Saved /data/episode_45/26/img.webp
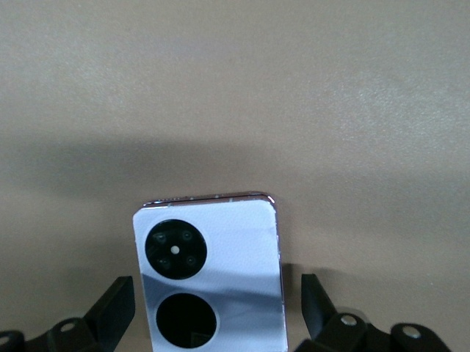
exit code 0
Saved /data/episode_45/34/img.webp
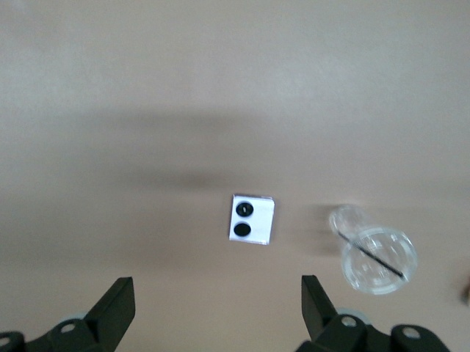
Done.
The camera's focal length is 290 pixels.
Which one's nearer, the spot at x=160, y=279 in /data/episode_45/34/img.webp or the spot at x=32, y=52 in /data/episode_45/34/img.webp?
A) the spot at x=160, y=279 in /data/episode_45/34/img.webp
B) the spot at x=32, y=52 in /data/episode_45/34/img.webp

B) the spot at x=32, y=52 in /data/episode_45/34/img.webp

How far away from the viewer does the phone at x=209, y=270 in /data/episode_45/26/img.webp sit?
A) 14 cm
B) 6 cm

A) 14 cm

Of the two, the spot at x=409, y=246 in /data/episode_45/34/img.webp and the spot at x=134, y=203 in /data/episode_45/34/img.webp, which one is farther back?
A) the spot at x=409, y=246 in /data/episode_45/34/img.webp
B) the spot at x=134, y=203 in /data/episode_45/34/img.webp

B) the spot at x=134, y=203 in /data/episode_45/34/img.webp

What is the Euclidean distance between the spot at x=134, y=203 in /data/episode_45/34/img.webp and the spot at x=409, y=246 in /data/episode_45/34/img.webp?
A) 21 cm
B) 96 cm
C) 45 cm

C) 45 cm

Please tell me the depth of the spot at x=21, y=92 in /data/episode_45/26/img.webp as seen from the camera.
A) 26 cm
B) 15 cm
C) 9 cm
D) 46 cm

B) 15 cm

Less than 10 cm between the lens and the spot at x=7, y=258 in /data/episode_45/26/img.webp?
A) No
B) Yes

A) No

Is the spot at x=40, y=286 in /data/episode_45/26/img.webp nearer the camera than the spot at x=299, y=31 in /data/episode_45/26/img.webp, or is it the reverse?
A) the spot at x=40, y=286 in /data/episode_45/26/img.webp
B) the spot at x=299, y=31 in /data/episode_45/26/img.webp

B) the spot at x=299, y=31 in /data/episode_45/26/img.webp

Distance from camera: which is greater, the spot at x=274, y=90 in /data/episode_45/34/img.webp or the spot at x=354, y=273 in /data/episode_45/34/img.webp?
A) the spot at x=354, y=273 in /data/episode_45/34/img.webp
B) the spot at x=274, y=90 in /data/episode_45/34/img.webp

B) the spot at x=274, y=90 in /data/episode_45/34/img.webp

